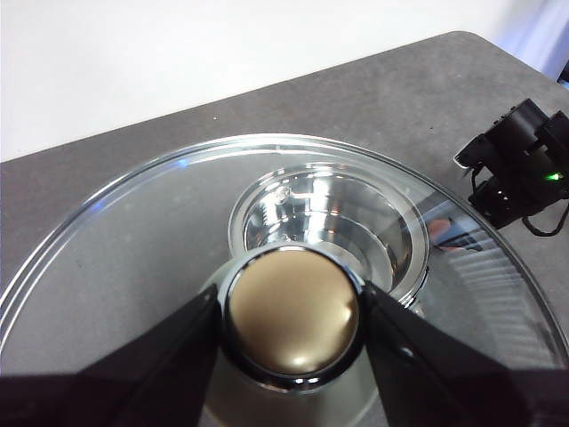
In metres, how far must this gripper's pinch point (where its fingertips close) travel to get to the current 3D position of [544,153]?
0.421

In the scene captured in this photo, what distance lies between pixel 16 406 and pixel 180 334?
0.141 ft

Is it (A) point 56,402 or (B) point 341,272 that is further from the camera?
(B) point 341,272

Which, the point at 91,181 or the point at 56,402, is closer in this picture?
the point at 56,402

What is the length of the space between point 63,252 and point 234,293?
118 millimetres

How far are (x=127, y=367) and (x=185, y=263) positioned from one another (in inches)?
21.02

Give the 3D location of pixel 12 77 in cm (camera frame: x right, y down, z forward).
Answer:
(-44.4, -21.7, 64.5)

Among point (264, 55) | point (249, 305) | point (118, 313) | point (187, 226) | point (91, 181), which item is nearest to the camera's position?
point (249, 305)

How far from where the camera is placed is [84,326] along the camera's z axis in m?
0.537

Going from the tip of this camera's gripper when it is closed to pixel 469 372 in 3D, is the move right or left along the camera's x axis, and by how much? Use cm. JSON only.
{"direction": "right", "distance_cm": 3.4}

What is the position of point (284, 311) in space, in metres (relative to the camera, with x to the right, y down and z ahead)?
(-0.002, 0.026, 0.108)

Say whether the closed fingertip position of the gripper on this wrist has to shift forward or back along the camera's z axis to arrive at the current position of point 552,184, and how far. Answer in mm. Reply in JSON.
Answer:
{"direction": "forward", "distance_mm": 308}

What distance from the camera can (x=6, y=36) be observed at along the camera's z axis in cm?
60.0

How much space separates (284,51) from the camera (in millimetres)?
878

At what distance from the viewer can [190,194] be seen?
68.8cm

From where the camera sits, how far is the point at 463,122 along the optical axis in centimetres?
84.4

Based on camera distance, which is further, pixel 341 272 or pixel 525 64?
pixel 525 64

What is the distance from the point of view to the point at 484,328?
53.8 centimetres

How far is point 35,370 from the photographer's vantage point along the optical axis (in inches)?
19.59

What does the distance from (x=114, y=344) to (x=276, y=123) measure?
0.510 metres

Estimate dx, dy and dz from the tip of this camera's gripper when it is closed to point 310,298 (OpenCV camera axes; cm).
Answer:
(0.5, -0.4, -2.3)

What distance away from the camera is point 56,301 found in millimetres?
560

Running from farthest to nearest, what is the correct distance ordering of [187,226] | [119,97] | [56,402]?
[119,97] → [187,226] → [56,402]

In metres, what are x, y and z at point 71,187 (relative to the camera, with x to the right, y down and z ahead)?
(-0.379, -0.046, 0.702)

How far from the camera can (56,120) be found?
731 mm

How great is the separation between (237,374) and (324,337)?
0.030 meters

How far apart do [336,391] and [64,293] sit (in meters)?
0.559
